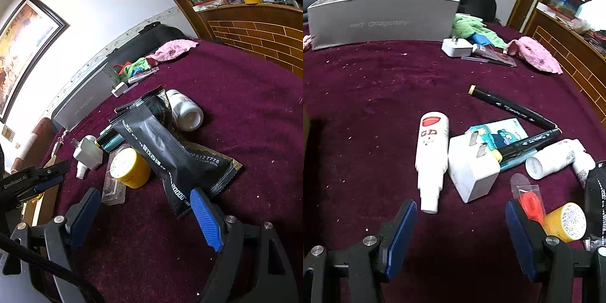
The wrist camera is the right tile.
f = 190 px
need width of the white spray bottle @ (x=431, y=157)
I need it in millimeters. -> 30
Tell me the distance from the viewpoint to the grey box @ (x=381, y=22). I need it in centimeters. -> 25.4
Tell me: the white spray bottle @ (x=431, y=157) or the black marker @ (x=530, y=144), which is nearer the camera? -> white spray bottle
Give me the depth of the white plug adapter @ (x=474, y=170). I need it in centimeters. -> 13.7
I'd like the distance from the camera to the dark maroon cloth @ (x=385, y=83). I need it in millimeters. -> 232
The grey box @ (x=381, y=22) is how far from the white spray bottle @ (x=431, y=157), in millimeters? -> 283
